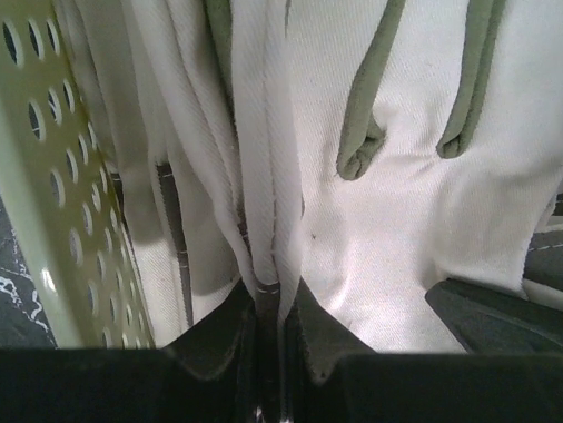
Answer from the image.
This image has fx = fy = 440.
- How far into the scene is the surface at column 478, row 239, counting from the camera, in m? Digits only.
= 0.143
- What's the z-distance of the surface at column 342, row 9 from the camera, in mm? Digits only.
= 108
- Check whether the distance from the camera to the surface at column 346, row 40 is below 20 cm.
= Yep.
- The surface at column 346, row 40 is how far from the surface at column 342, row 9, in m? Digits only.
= 0.007
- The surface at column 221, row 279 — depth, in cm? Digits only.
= 14.2
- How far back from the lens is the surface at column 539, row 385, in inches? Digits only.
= 1.3
